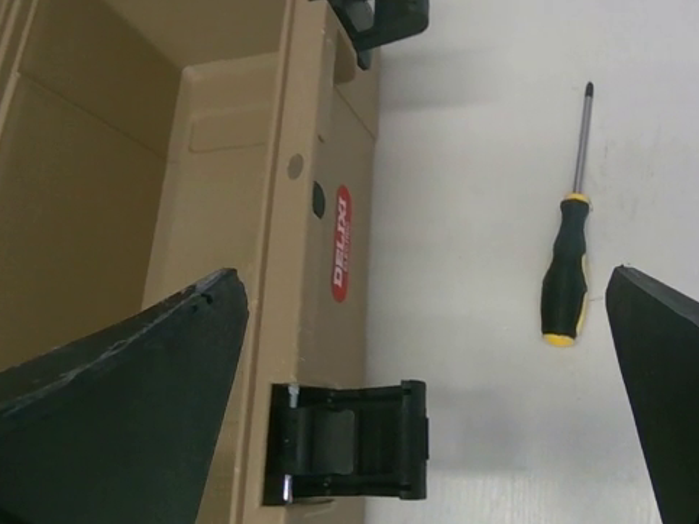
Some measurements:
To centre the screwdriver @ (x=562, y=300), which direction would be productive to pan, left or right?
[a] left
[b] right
b
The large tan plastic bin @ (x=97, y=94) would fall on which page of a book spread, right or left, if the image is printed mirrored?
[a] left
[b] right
b
